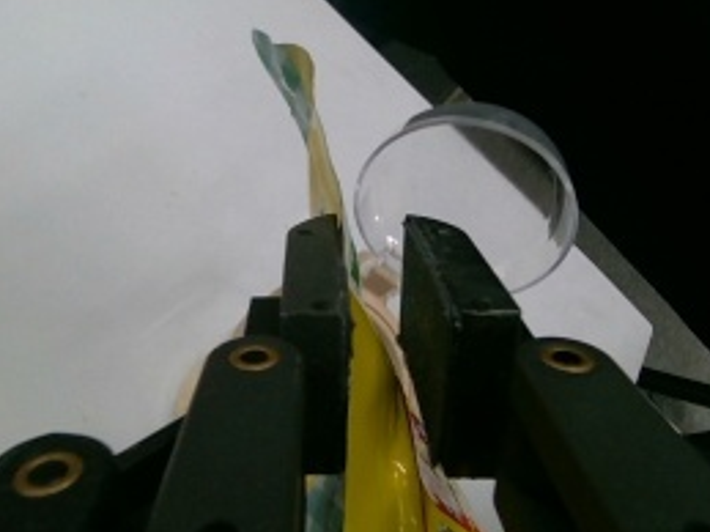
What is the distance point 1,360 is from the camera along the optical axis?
25.2 centimetres

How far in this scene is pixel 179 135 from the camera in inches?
13.67

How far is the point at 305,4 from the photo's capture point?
0.454m

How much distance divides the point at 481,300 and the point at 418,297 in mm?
15

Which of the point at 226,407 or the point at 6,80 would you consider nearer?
the point at 226,407

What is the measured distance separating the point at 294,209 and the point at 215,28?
0.142 metres

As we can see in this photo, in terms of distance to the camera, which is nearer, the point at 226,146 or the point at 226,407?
the point at 226,407

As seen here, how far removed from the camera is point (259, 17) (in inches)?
16.59

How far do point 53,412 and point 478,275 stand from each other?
0.234m

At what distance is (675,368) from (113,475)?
5.771 ft

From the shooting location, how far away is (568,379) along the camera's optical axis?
0.071 meters

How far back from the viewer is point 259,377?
69 millimetres

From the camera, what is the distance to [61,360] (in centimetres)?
26.5

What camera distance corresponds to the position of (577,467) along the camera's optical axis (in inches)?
2.31

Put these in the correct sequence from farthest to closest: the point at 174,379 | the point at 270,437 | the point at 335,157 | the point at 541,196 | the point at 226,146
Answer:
the point at 335,157 → the point at 226,146 → the point at 174,379 → the point at 541,196 → the point at 270,437

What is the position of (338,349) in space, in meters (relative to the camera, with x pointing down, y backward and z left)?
(0.011, -0.080, 0.002)

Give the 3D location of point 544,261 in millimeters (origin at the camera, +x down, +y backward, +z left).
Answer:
(-2, -226, -70)

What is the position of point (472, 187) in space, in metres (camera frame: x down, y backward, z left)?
(-0.029, -0.227, -0.044)

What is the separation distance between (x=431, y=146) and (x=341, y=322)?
146 millimetres

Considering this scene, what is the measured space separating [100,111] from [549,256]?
25.3 cm

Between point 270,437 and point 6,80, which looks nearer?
point 270,437

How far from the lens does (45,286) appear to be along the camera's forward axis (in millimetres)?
274

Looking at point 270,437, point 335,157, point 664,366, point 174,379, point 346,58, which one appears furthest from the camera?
point 664,366
